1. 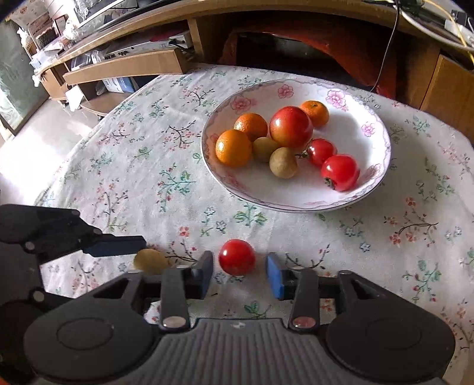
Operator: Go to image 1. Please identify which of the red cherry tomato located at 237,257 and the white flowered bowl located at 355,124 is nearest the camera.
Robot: The red cherry tomato
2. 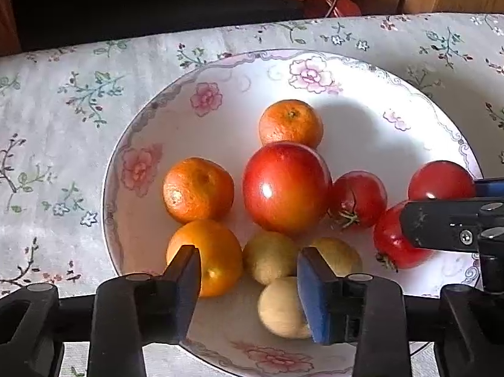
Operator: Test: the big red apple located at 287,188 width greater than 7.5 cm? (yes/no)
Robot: No
